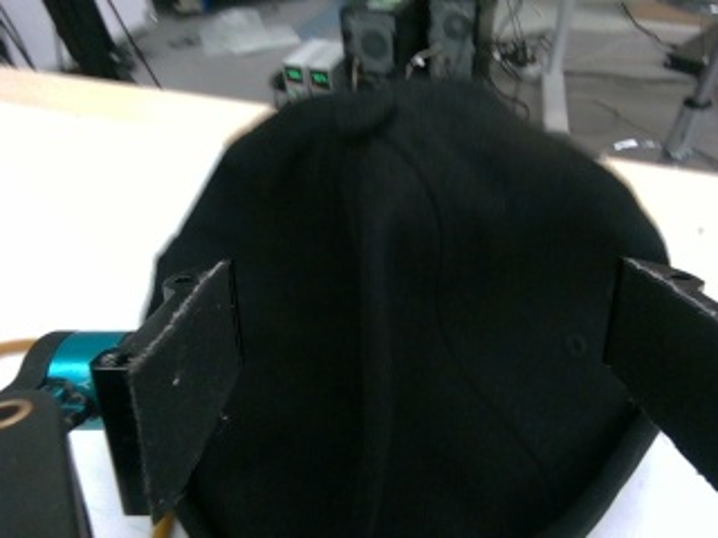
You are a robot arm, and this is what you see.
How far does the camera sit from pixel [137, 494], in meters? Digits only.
0.068

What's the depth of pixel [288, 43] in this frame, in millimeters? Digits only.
2128

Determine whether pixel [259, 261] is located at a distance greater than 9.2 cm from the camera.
yes

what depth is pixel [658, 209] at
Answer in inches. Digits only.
10.1

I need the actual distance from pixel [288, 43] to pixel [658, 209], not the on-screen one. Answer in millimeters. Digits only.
2152

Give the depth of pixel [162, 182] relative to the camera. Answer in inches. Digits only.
11.6

